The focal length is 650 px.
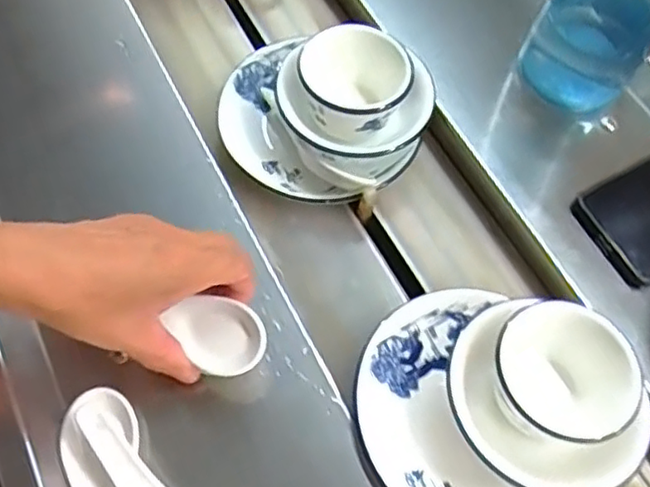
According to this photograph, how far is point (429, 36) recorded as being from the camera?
547mm

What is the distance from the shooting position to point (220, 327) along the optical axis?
1.253 ft

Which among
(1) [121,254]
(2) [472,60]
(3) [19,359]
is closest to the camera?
(1) [121,254]

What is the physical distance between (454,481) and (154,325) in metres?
0.195

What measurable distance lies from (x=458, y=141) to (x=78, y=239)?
0.903ft

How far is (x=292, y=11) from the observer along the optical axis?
0.582 meters

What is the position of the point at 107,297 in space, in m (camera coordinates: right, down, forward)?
(-0.109, 0.027, 0.327)

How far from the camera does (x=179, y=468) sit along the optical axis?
39.2cm

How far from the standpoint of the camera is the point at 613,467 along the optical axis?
0.356 metres

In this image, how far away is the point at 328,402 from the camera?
0.390 m

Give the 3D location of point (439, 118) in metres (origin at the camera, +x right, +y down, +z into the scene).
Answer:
(0.082, -0.090, 0.469)

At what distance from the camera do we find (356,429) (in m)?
0.383

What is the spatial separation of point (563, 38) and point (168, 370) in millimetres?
370

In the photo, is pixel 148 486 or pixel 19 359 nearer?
pixel 148 486

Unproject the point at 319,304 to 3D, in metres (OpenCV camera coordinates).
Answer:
(-0.004, 0.042, 0.450)

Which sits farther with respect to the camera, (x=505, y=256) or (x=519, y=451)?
(x=505, y=256)

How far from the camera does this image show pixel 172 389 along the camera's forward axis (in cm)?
42.1

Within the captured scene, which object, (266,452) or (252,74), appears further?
(252,74)

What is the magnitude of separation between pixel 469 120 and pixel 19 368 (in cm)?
39.5

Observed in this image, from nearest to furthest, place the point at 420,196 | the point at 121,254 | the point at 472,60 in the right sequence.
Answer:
the point at 121,254 < the point at 420,196 < the point at 472,60

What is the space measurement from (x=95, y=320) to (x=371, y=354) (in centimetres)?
16.4

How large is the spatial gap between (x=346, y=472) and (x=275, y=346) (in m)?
0.084

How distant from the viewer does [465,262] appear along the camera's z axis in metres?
0.495
